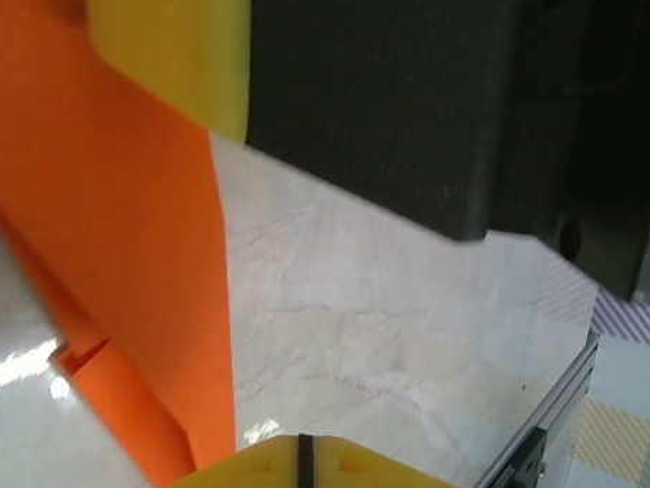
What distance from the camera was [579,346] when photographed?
1.866ft

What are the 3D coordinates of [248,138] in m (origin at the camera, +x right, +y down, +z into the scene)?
(-0.010, -0.013, 0.071)

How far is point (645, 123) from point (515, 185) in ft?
0.057

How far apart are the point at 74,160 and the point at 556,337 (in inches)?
17.80

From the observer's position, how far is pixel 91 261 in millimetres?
105

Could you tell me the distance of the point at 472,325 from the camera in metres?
0.297

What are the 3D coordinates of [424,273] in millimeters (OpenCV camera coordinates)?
(41, 13, 234)

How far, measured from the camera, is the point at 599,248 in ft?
0.256

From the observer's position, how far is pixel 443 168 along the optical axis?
2.78 inches

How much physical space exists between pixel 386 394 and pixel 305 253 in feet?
0.310

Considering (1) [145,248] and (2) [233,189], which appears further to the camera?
(2) [233,189]

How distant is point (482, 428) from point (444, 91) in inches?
13.04

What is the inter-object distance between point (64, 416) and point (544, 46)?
10.8cm

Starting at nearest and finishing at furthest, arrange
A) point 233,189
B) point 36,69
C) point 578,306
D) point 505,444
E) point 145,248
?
point 36,69 < point 145,248 < point 233,189 < point 505,444 < point 578,306

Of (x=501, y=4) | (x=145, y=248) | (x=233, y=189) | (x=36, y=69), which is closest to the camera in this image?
(x=501, y=4)

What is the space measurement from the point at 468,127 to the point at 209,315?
0.279 ft

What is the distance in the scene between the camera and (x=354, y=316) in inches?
7.71

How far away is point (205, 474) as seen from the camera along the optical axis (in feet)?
0.244

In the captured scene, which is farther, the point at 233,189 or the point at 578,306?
the point at 578,306

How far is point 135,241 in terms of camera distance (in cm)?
11.2

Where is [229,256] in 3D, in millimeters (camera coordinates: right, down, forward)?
(-24, 3, 139)

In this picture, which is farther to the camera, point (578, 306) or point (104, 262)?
point (578, 306)

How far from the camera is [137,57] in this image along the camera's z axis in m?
0.081
